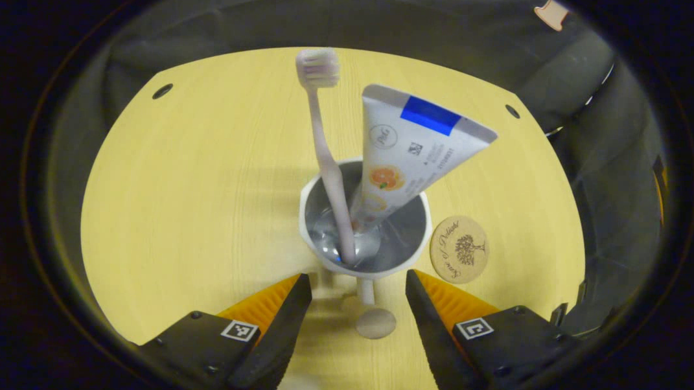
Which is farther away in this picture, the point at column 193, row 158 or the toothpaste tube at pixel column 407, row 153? The point at column 193, row 158 is more distant.
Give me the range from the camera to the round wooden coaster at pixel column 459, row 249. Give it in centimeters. The camera is 23.9 cm from the round wooden coaster at pixel column 459, row 249.
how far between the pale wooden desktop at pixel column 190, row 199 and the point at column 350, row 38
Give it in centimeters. roughly 53.1 cm
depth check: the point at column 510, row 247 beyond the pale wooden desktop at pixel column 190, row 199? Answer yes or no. yes
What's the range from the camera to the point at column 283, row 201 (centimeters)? Depth: 23.6 cm.
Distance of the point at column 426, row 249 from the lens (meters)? Estimated at 0.237 m.
